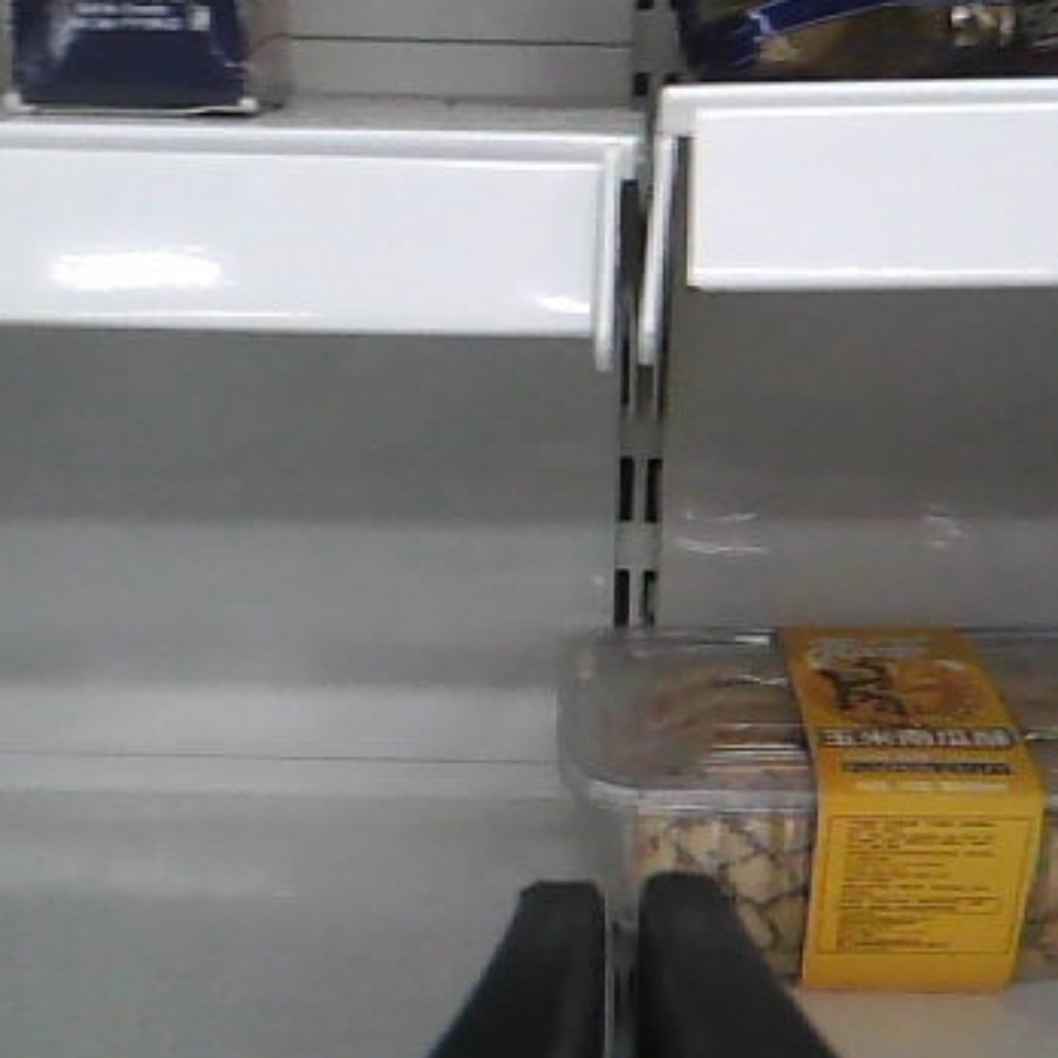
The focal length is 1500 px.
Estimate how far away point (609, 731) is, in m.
0.542
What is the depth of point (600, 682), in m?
0.582
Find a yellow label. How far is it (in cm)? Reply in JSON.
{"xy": [928, 782], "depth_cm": 48.9}
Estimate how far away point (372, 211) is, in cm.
24.8
